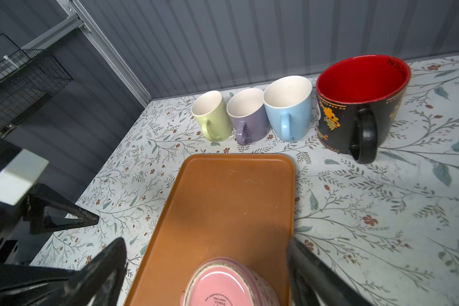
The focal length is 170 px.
Query: Which side of the image has the black mug at (x=360, y=87) in it, left or right?
Result: right
Query: If you push the black mug at (x=360, y=87) sideways from its right side, as seen from the camera, does it move toward the gripper or away from the gripper?
Result: toward the gripper
Query: If the camera moved only as far as the green mug at (x=207, y=114) is away, would it still fall short of the pink mug at (x=224, y=284)?
Result: no
Query: Suppose a sound pulse were emitted from the camera. Which would it hit sooner, the pink mug at (x=224, y=284) or the green mug at (x=207, y=114)?
Result: the pink mug
